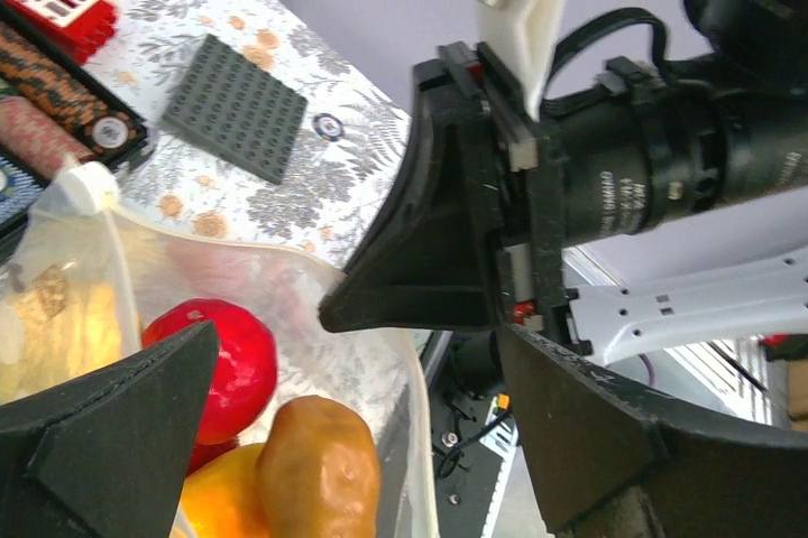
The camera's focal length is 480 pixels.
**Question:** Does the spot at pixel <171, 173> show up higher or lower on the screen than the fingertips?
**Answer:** The spot at pixel <171, 173> is higher in the image.

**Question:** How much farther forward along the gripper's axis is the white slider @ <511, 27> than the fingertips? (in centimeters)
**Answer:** Roughly 5.8 centimeters ahead of the tips.

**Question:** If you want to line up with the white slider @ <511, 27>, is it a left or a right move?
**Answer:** Going by the photo, right.

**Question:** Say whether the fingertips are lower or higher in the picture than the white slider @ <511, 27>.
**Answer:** The fingertips are lower in the picture.

